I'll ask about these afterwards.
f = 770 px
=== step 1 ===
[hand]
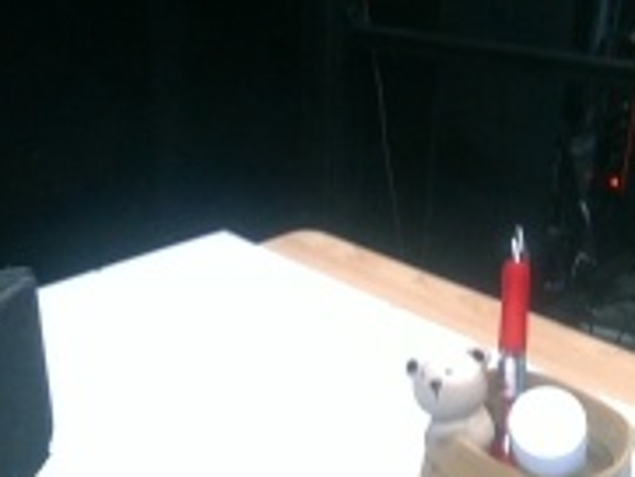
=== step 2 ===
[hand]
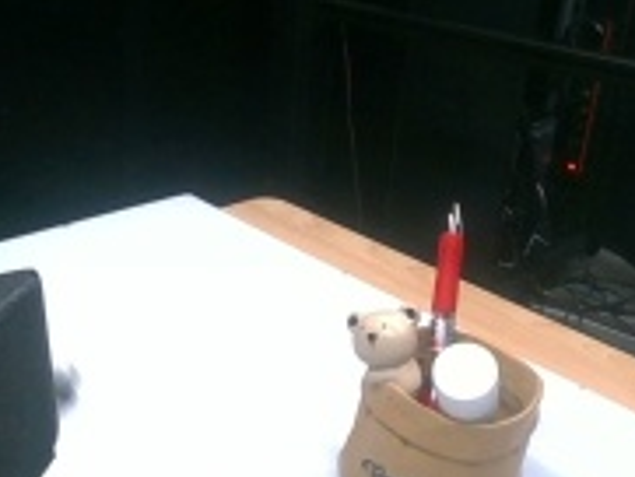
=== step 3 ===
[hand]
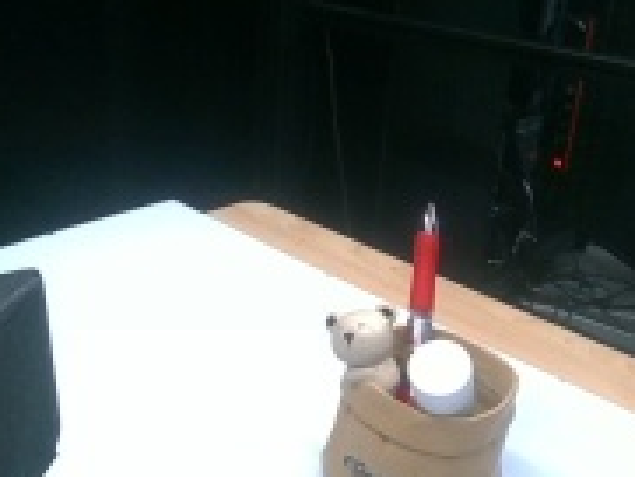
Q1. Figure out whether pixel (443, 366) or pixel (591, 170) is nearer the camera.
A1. pixel (443, 366)

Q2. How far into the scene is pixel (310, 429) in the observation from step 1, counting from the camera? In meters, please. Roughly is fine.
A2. about 0.4 m

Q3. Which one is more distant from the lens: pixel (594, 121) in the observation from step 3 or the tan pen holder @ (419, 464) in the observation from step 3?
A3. pixel (594, 121) in the observation from step 3

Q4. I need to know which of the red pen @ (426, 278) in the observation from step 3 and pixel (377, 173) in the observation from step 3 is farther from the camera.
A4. pixel (377, 173) in the observation from step 3

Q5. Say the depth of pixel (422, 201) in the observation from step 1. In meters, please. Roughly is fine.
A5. about 1.6 m

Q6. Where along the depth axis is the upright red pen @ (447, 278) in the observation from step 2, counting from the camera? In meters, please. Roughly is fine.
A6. about 0.4 m

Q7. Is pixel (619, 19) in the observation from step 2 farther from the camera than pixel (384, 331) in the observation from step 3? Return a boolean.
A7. true

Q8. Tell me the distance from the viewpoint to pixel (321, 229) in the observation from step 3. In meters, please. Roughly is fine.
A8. about 0.7 m

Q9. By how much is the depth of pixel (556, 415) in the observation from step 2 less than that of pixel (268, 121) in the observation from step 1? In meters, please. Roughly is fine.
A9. 1.1 m

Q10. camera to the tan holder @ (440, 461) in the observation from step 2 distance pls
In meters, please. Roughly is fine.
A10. about 0.3 m

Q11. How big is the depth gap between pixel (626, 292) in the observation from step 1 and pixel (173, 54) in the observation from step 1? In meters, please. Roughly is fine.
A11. about 0.7 m

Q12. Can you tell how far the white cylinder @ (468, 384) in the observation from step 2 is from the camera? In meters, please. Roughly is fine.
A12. about 0.3 m

